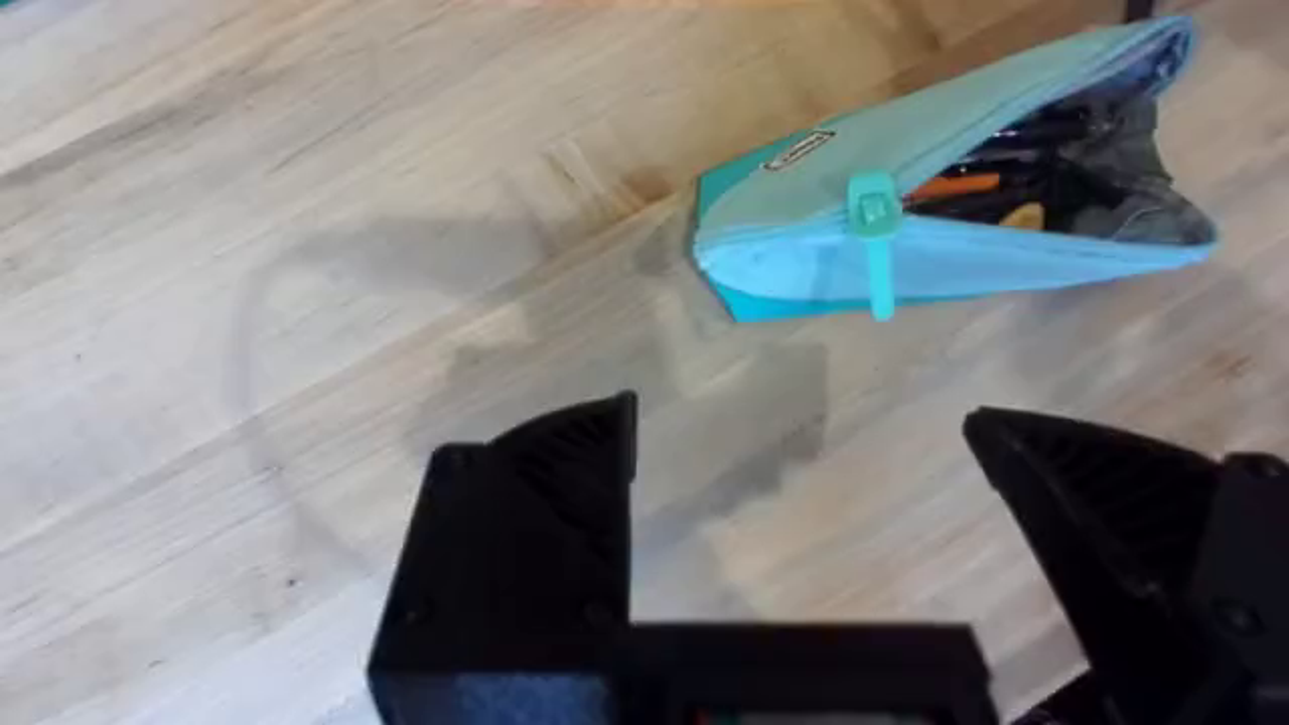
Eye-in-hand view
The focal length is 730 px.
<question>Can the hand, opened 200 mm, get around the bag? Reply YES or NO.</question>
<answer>YES</answer>
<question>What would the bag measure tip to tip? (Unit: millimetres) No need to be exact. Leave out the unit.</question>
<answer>230</answer>
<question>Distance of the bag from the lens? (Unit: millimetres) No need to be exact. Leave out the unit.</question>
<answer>301</answer>
